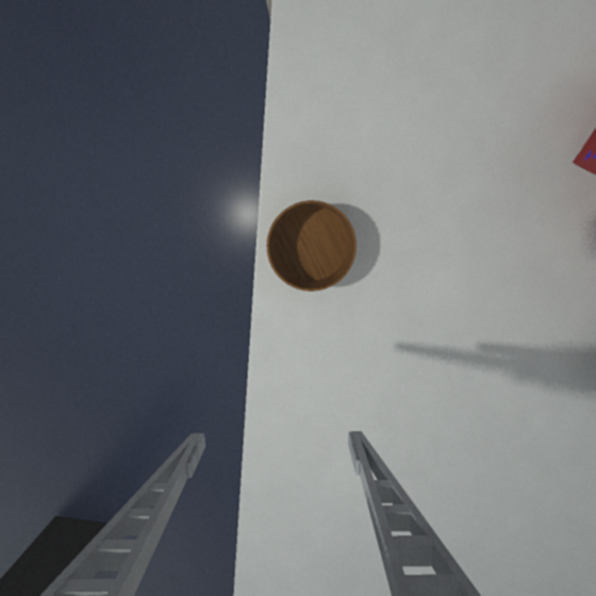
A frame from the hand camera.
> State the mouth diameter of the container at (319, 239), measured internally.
67 mm
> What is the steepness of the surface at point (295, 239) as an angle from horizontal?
0°
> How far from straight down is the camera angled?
16°
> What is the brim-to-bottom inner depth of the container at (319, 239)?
30 mm
